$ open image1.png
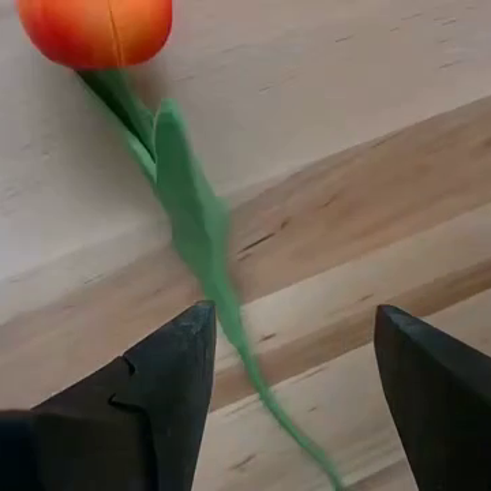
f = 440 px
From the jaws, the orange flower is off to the left as seen in the photo.
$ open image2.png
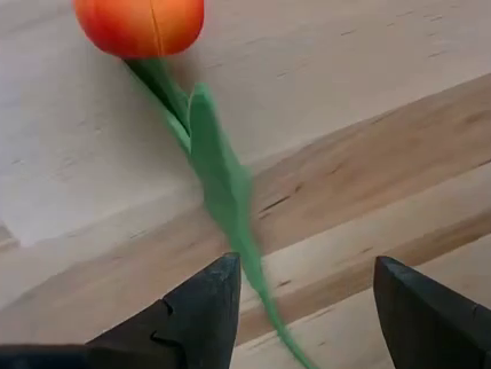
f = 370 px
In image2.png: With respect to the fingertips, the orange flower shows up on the left side of the frame.
